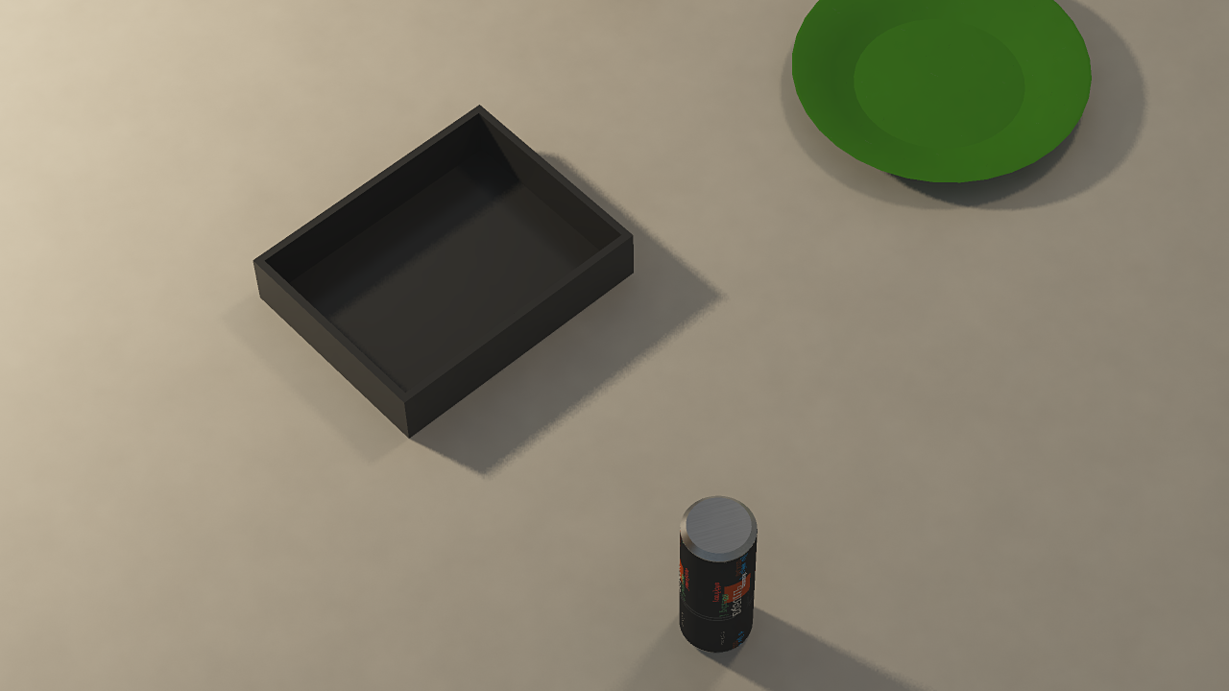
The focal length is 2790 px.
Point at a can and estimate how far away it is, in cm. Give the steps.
Pixel: (717, 573)
Edges: (680, 573), (755, 574)
Span in the image = sqrt((755 - 680)^2 + (574 - 573)^2) = 75 px
Real span: about 5.2 cm
Depth = focal length * real span / span in the image = 2790 * 5.2 / 75 = 193.4 cm
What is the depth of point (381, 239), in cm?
222.6
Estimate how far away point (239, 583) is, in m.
2.045
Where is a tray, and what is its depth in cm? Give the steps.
Pixel: (445, 269)
Edges: (322, 355), (564, 177)
Span in the image = sqrt((564 - 322)^2 + (355 - 177)^2) = 300 px
Real span: about 23.9 cm
Depth = focal length * real span / span in the image = 2790 * 23.9 / 300 = 222.3 cm
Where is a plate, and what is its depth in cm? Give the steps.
Pixel: (942, 83)
Edges: (796, 91), (1089, 91)
Span in the image = 1089 - 796 = 293 px
Real span: about 23.9 cm
Depth = focal length * real span / span in the image = 2790 * 23.9 / 293 = 227.6 cm
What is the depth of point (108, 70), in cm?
233.8
